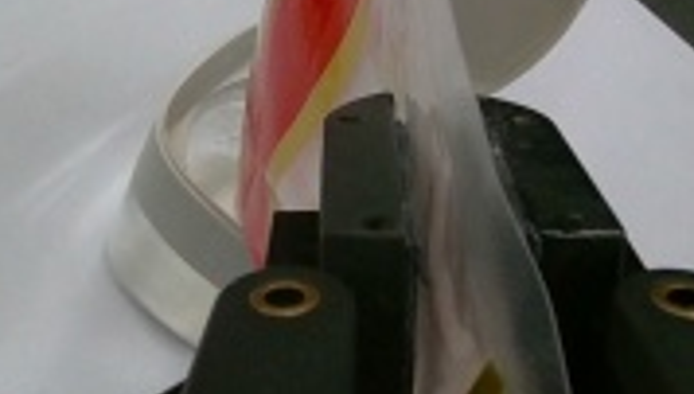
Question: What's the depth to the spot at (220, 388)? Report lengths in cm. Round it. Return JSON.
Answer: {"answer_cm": 6}

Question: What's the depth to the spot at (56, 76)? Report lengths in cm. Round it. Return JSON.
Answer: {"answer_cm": 34}

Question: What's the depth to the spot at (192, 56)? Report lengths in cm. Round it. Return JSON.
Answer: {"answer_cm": 37}

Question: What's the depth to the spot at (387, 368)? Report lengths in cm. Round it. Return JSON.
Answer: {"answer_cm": 9}

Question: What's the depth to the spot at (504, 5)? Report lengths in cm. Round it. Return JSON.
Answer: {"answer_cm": 24}

